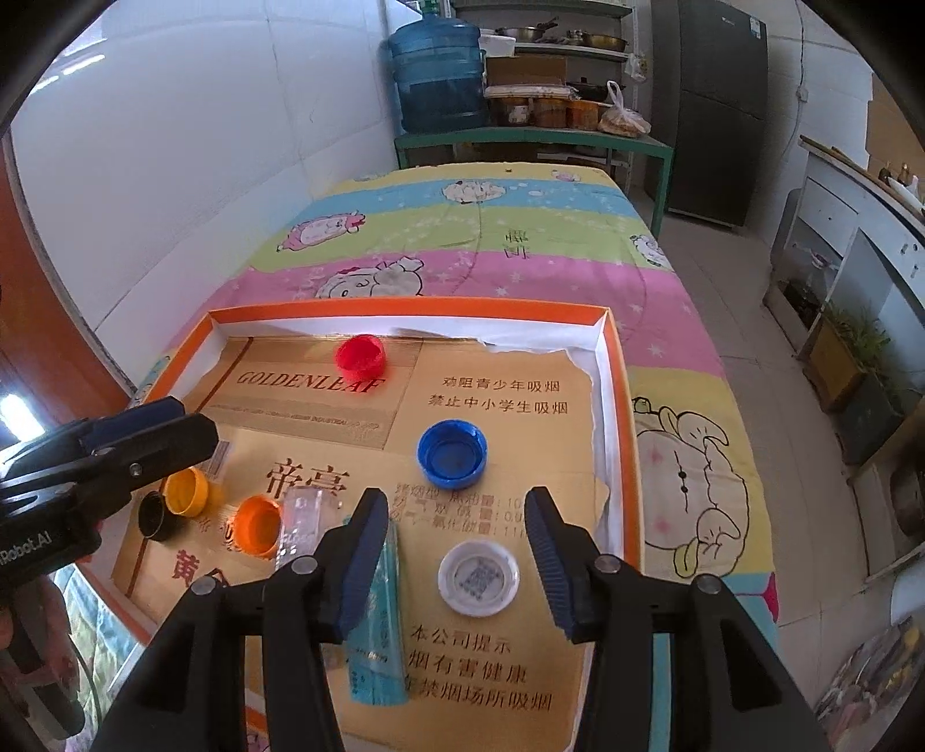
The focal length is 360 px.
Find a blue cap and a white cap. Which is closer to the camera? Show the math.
Blue cap: pixel (451, 448), depth ~ 16.3 cm
White cap: pixel (480, 575), depth ~ 12.8 cm
Depths: 12.8 < 16.3
Closer to the camera: white cap
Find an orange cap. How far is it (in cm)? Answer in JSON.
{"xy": [255, 523], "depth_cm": 14.6}
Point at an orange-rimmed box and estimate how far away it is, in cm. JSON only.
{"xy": [506, 324], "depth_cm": 20.4}
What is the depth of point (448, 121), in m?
0.783
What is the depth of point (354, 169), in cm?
63.7
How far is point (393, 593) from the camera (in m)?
0.124
